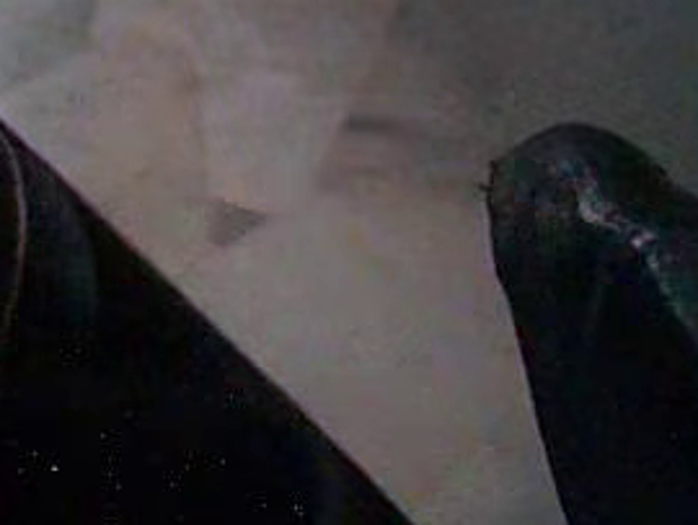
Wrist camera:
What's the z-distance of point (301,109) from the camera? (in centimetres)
Around 93.0 centimetres.
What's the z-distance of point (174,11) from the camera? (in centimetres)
Around 100.7 centimetres.
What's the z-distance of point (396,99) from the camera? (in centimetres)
Around 92.3 centimetres.
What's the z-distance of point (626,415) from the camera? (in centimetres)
Around 7.9 centimetres.
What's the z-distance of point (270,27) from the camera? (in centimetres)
Around 98.1 centimetres.
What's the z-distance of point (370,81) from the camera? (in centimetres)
Around 93.5 centimetres.
